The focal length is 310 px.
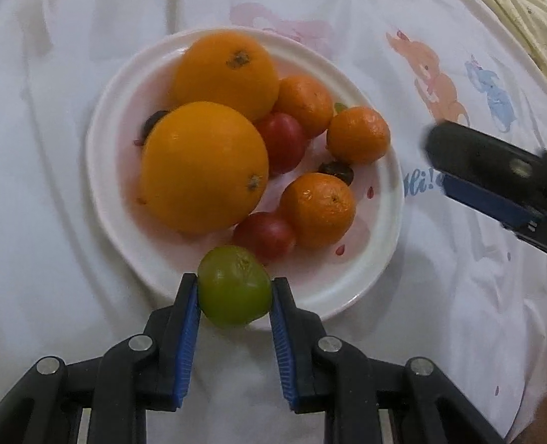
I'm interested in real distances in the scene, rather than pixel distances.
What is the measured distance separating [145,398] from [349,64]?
272 millimetres

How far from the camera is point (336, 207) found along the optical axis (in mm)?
164

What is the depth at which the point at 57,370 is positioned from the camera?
5.6 centimetres

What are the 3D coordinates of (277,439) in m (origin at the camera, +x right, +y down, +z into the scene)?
(0.006, 0.125, 0.146)

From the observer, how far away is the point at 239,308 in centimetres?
10.7

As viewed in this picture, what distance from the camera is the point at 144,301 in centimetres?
13.7

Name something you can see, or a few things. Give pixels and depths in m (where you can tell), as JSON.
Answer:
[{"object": "dark fruit", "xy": [338, 174]}, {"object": "white sheet", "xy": [4, 160], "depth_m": 0.116}, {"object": "green fruit", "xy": [235, 286], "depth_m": 0.107}, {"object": "white plate", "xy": [338, 286], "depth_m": 0.170}]

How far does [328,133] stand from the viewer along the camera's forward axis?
190 millimetres

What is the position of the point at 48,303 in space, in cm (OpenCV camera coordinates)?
(-10.5, 4.1, 11.5)

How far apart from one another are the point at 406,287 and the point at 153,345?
0.177 meters

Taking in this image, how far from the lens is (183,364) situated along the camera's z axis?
0.241ft

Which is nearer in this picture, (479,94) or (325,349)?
(325,349)

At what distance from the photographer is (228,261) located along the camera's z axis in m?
0.111

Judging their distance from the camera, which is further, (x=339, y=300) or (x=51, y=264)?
(x=339, y=300)

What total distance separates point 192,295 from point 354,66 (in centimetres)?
23.5

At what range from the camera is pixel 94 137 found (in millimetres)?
133

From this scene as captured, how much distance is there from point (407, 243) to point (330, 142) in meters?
0.088

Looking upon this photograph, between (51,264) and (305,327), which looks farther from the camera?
(51,264)
